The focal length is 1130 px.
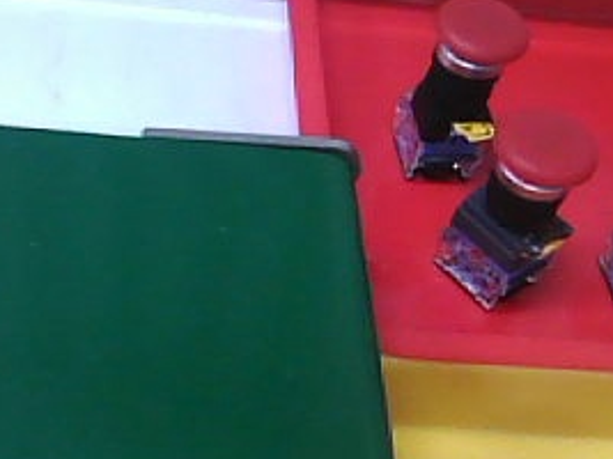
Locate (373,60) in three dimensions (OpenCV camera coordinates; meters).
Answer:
(0.031, -0.080, 0.555)

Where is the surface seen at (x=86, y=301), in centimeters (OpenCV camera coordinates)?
(-6.9, 2.2, 34.7)

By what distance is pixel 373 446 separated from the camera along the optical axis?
0.335 metres

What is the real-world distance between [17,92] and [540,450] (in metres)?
0.268

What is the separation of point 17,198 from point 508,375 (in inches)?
7.28

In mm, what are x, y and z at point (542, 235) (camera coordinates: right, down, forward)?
(88, 3, 439)

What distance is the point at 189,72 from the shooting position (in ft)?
1.730

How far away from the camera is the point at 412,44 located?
0.567m

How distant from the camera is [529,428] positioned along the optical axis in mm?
427

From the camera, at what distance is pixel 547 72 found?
57.1 cm

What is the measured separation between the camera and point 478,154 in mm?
487

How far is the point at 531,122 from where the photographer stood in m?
0.426

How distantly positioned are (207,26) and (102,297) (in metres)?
0.234

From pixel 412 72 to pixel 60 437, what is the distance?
0.299 m

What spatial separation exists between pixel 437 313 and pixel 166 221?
0.444 feet

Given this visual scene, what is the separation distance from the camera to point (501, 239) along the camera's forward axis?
44.1 centimetres

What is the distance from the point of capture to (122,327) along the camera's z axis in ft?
1.127
